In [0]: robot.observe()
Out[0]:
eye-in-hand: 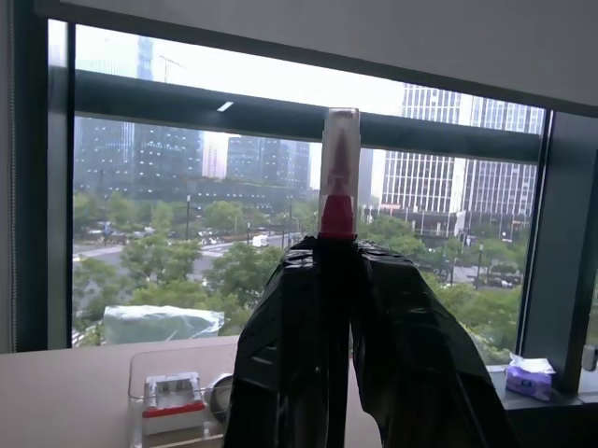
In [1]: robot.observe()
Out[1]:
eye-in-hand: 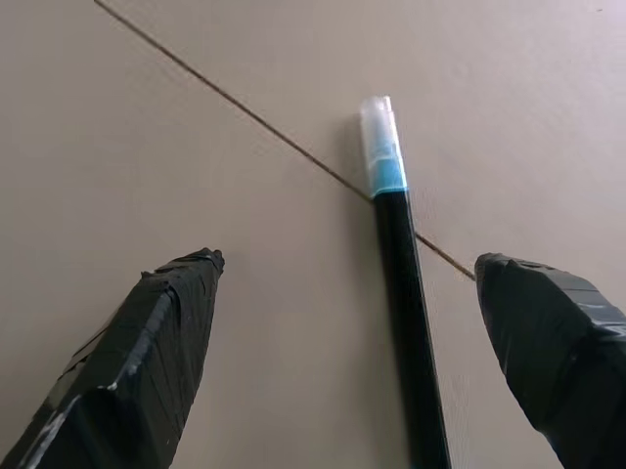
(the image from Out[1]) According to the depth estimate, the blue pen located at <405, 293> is 11.7 cm from the camera.
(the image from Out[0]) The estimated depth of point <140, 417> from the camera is 38.2 cm.
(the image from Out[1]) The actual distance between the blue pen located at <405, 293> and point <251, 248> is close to 4.9 cm.
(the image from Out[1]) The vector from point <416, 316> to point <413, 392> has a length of 2.2 cm.
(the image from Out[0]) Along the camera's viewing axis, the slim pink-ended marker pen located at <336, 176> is 9.0 cm out.
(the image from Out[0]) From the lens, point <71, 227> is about 79.3 cm away.
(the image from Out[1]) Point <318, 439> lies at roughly 10.5 cm from the camera.
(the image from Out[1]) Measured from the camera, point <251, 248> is 11.8 cm away.
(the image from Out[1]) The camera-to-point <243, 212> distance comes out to 12.1 cm.
